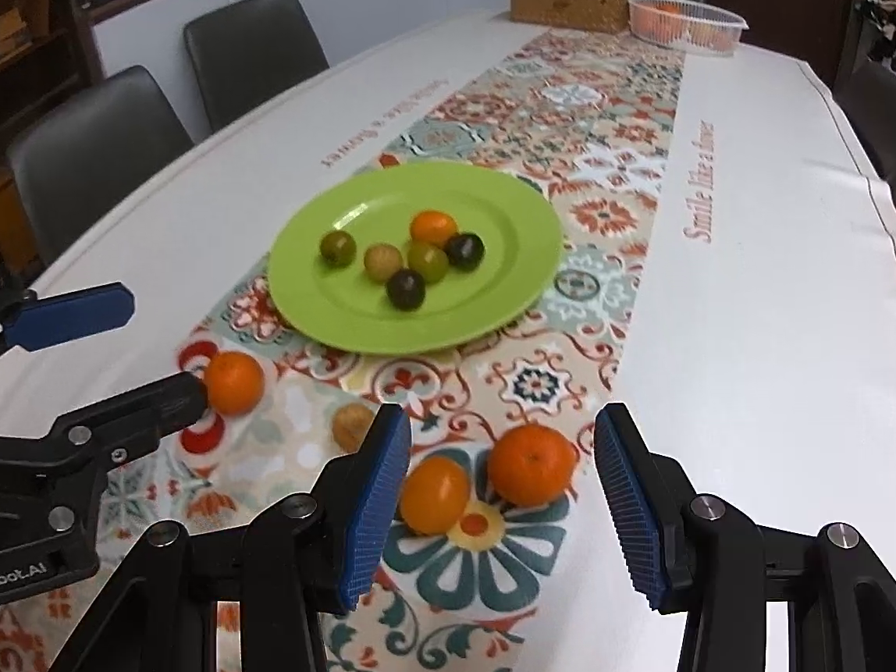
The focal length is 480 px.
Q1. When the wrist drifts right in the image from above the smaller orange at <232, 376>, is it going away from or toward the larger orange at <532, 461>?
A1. Toward.

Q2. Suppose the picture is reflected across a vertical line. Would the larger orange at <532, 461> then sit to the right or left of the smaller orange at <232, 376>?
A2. Left.

